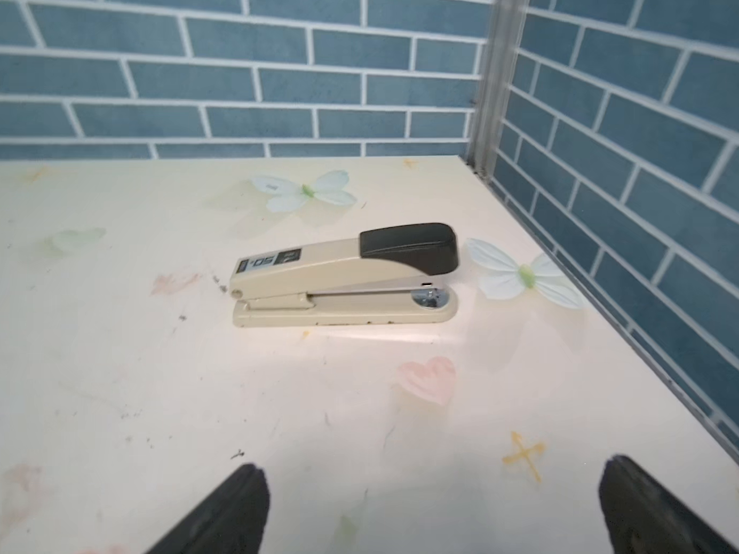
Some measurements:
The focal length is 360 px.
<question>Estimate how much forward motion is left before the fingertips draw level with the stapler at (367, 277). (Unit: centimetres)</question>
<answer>Approximately 14.1 centimetres.</answer>
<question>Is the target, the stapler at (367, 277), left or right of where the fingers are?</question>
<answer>The answer is left.</answer>
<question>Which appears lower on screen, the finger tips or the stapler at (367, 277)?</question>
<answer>The finger tips are lower in the frame.</answer>
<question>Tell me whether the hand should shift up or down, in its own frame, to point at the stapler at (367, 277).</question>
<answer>The gripper should go down.</answer>
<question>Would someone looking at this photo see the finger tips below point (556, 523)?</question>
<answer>No.</answer>
